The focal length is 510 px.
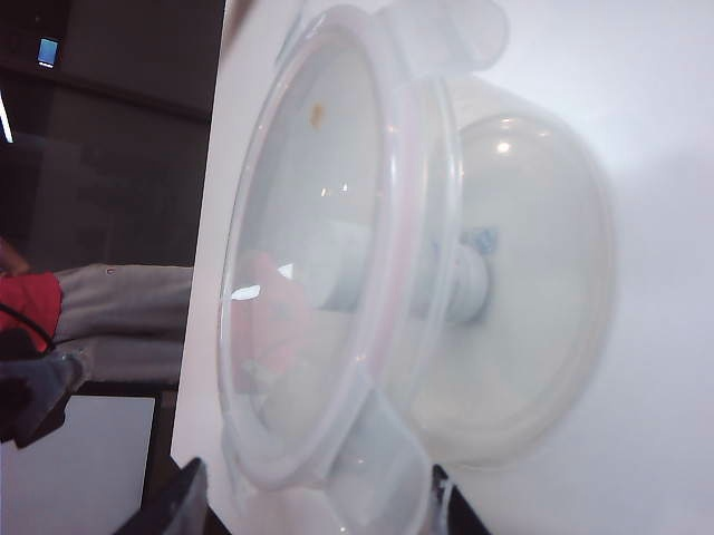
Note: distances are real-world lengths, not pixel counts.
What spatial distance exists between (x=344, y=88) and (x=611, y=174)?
3.49 inches

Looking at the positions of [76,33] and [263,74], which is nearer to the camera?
[263,74]

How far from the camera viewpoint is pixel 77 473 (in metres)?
1.25

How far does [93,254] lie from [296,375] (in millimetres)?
2797

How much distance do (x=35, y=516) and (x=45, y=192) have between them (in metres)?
1.83

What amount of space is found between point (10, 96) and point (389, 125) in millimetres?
3033

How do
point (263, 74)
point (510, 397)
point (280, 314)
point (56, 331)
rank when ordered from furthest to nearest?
point (56, 331) → point (263, 74) → point (280, 314) → point (510, 397)

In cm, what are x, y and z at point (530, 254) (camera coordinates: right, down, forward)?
(6.0, -0.4, 18.3)

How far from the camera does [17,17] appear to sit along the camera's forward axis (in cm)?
249.7

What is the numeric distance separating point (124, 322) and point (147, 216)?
1.49m

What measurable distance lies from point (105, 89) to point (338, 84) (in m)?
2.95

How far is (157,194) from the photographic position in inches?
109.25

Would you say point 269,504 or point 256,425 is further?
point 269,504

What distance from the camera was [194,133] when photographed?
2862 millimetres

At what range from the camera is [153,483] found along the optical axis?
4.358ft

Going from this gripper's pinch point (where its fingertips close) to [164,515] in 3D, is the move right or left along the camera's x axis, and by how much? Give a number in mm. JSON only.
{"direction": "left", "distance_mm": 22}

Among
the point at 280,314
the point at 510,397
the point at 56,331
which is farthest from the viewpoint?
the point at 56,331

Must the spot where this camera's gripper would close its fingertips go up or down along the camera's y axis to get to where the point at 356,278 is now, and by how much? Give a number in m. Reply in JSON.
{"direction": "up", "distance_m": 0.033}

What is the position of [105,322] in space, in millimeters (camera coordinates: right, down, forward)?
(-709, 156, 1401)

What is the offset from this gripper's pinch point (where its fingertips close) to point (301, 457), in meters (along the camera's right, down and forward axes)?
(-0.008, 0.015, 0.042)

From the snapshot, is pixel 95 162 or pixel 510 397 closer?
pixel 510 397

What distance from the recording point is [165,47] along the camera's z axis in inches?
109.87

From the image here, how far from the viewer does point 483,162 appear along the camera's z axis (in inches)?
8.42

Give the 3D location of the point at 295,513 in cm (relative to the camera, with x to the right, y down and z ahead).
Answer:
(-4.4, 15.9, 32.8)

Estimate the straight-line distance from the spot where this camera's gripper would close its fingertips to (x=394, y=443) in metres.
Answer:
0.02

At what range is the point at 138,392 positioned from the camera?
4.364 ft

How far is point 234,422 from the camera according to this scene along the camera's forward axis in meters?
0.19
